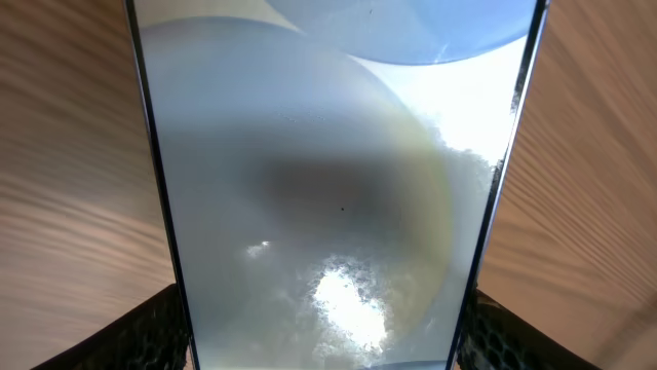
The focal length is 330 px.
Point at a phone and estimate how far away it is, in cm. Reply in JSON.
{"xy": [334, 107], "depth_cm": 6.7}
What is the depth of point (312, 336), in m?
0.09
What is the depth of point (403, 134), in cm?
6.9
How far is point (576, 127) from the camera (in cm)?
23.0
